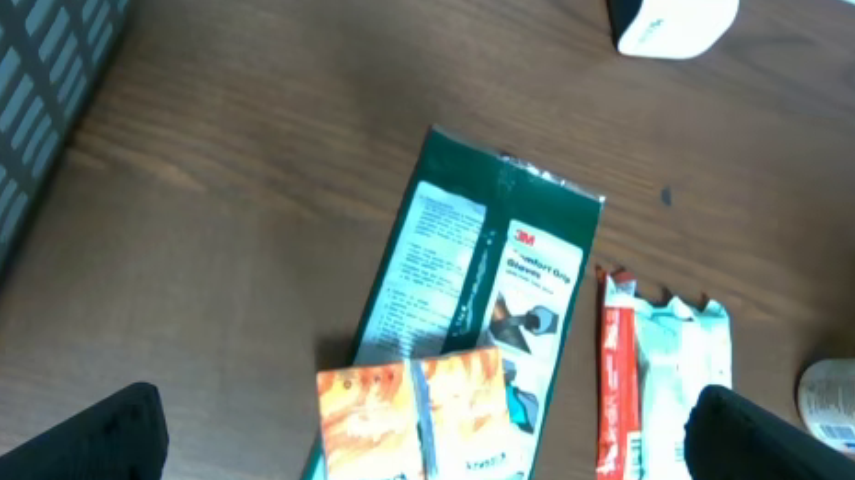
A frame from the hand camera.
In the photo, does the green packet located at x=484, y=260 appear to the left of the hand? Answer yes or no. no
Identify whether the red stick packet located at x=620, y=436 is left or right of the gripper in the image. right
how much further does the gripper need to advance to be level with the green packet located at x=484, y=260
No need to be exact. roughly 28 centimetres
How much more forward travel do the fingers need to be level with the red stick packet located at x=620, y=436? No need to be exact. roughly 22 centimetres
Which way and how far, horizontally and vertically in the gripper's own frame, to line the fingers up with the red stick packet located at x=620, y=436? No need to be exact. 13 centimetres to the right / 24 centimetres down
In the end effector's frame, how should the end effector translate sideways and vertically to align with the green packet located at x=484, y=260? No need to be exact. 4 centimetres to the right / 14 centimetres down
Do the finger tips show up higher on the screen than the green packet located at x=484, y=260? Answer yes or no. no
